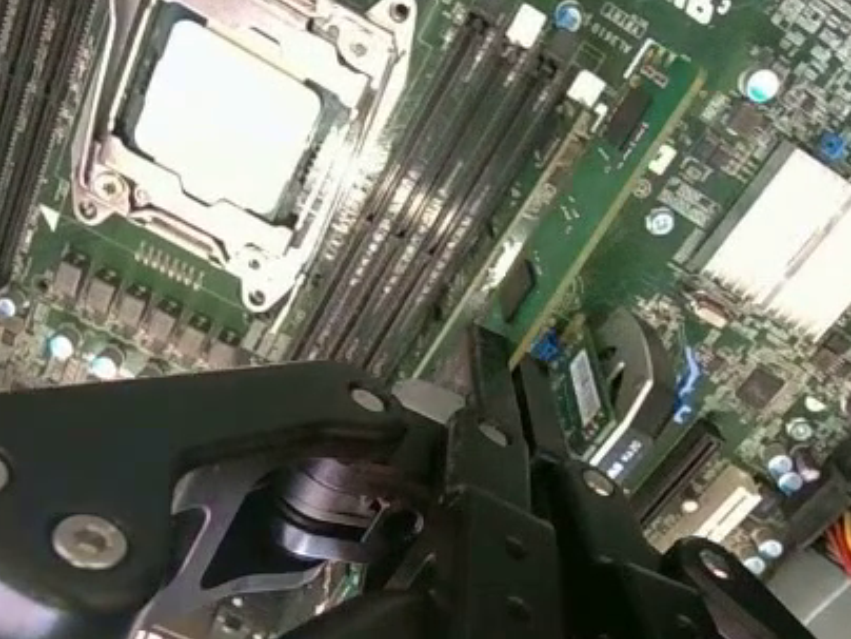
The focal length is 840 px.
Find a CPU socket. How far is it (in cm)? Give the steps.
Position in the image: (239, 106)
Edge pixels: (96, 73), (365, 163)
Size in the image = √((365 - 96)² + (163 - 73)²) = 284 px
True size ≈ 7.7 cm
Depth = focal length × true size / size in the image = 840 × 7.7 / 284 = 22.8 cm
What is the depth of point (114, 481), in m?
0.082
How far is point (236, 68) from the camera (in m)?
0.221
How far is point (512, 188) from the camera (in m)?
0.241
